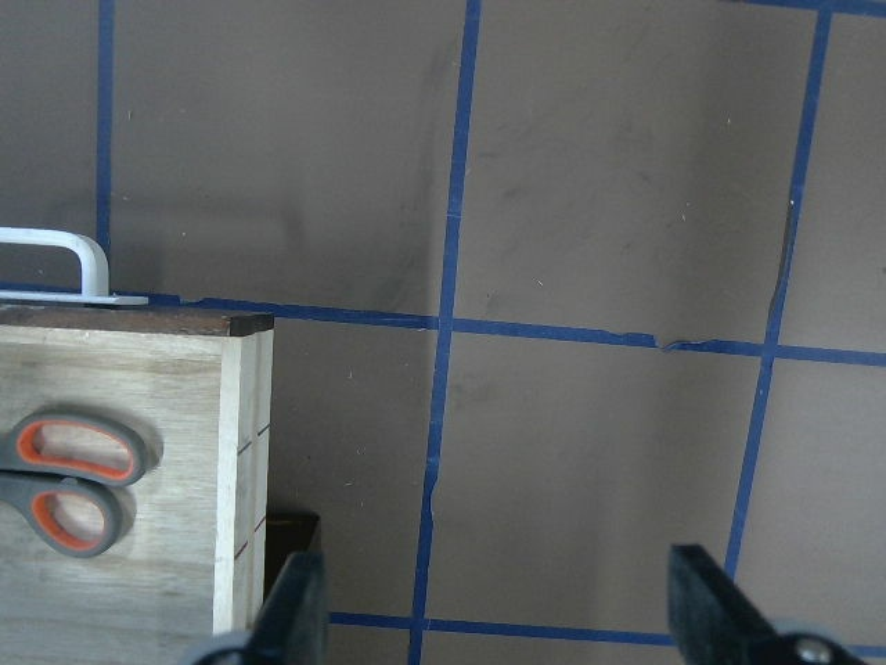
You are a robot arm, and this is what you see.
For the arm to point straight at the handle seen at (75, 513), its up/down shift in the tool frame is 6 centimeters down.
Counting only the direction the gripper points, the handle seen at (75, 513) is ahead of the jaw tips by 19 centimeters.
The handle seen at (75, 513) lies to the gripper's left.
